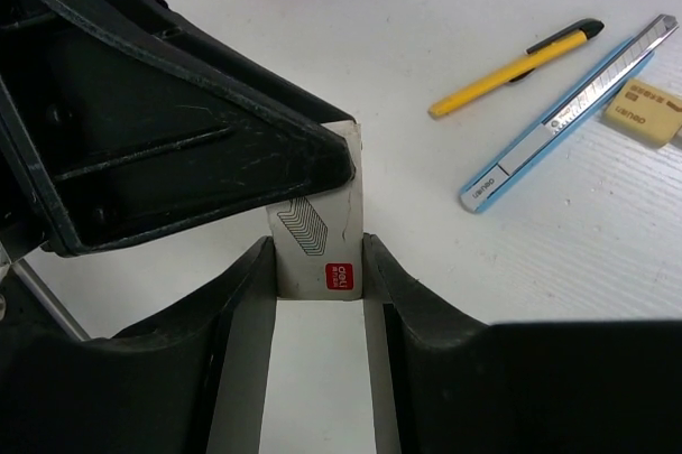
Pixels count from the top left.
1. Tell me the distance from the camera to the beige eraser block at [652, 114].
218 mm
2. To grab the beige eraser block at [652, 114], do I steer left or right?
right
3. Please estimate how far the yellow pen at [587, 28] lies ahead of the gripper tips along its pointing axis.
135 mm
4. How far is the yellow pen displaced sideways from the gripper fingers?
right: 141 mm
